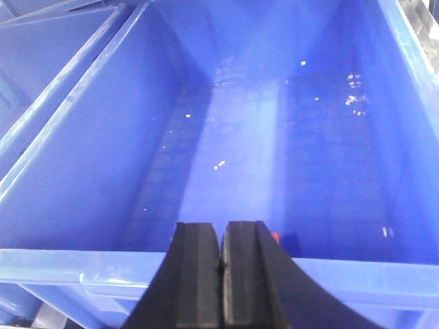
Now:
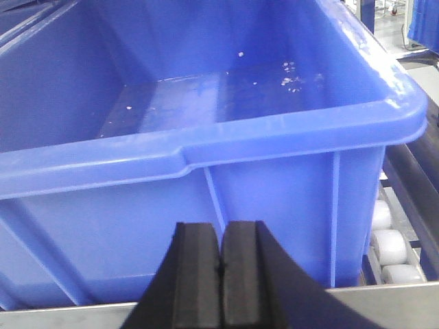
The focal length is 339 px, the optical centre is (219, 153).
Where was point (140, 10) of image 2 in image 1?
[204, 16]
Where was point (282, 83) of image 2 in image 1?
[347, 103]
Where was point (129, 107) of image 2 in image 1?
[188, 116]
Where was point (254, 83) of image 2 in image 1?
[316, 98]
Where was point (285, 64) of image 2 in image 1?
[350, 76]
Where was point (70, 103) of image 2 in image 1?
[137, 120]
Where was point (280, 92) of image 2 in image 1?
[343, 114]
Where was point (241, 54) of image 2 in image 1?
[303, 63]
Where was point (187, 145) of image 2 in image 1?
hidden
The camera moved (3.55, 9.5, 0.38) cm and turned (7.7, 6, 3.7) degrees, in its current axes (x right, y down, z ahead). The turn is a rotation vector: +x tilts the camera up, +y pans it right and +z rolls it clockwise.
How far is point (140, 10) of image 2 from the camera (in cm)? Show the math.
Match in image 1: (204, 16)
Lens distortion: small
Corrected for the turn = (204, 16) rotated by (-7.7, -6, -3.7) degrees = (162, 68)
Parallax in y = 68 − 10 = 58 px
Pixels from centre = 68 − 153 = -85 px
Depth = (focal length × move down − pixels from centre × move ahead) / parallax = (339 × 9.5 − (-85) × 0.38) / 58 = (3220.5 − (-32.3)) / 58 = 3252.8 / 58 = 56.1 cm
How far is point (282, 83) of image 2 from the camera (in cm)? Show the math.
Match in image 1: (347, 103)
Lens distortion: small
Corrected for the turn = (347, 103) rotated by (-7.7, -6, -3.7) degrees = (305, 143)
Parallax in y = 143 − 83 = 60 px
Pixels from centre = 143 − 153 = -10 px
Depth = (focal length × move down − pixels from centre × move ahead) / parallax = (339 × 9.5 − (-10) × 0.38) / 60 = (3220.5 − (-3.8)) / 60 = 3224.3 / 60 = 53.7 cm
